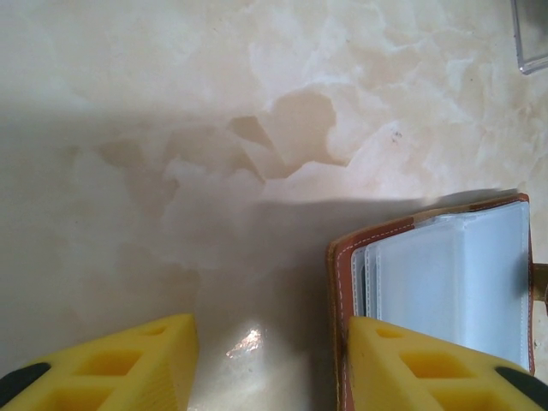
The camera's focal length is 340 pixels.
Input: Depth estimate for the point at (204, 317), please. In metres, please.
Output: It's 0.097 m away.
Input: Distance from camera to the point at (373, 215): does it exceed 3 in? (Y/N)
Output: Y
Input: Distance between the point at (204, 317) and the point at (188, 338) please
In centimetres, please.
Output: Roughly 1.1 cm.
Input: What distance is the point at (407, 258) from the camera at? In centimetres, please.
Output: Its depth is about 12.0 cm.
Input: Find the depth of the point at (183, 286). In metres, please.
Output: It's about 0.094 m away.
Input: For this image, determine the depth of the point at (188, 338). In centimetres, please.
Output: It's roughly 8.6 cm from the lens.
